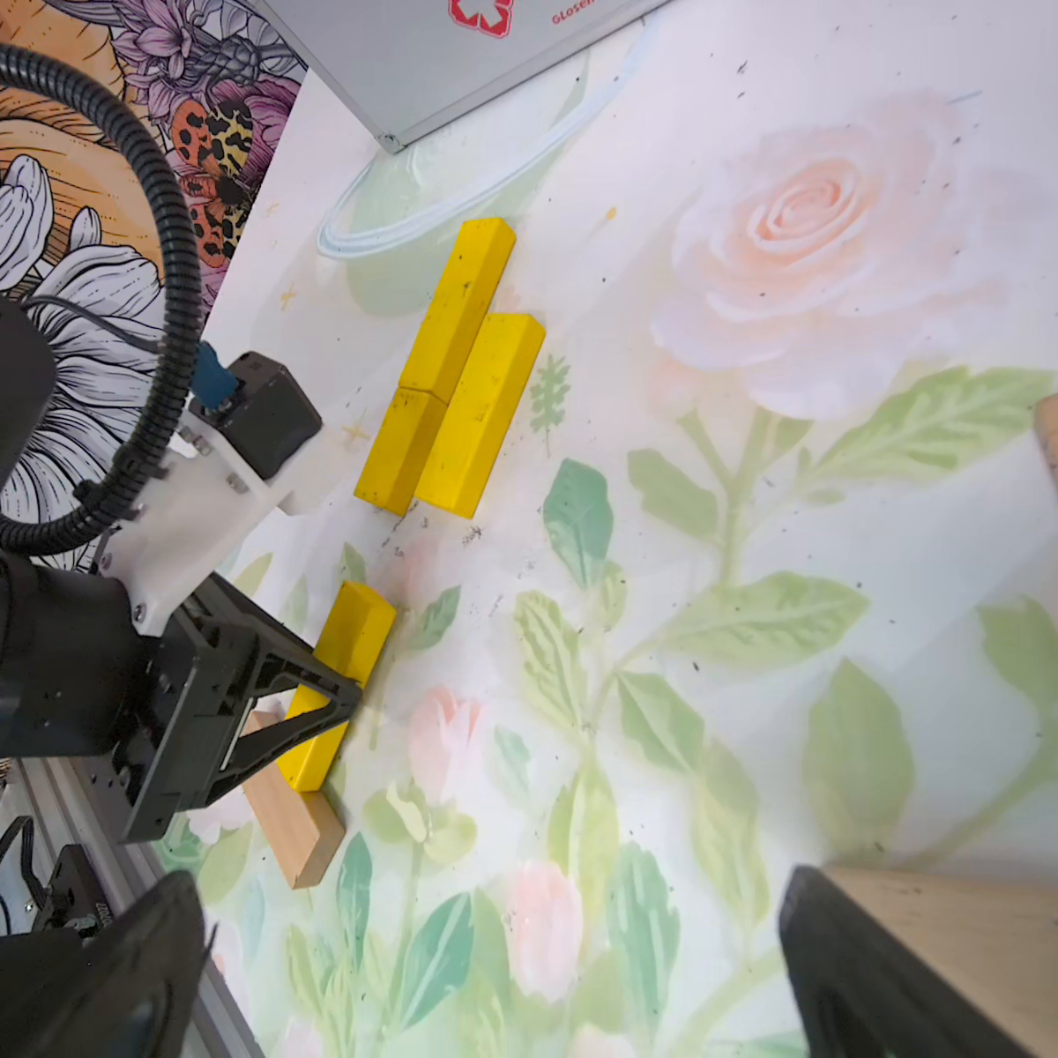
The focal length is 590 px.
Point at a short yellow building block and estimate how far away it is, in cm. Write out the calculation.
Location: (465, 288)
Edges: (424, 391), (494, 219)
Apparent size = sqrt((494 - 424)**2 + (391 - 219)**2) = 186 px
Actual size ~ 9.2 cm
Depth = focal length * actual size / apparent size = 590 * 9.2 / 186 = 29.2 cm
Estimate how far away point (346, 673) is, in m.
0.283
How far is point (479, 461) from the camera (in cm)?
27.2
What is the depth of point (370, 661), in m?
0.286
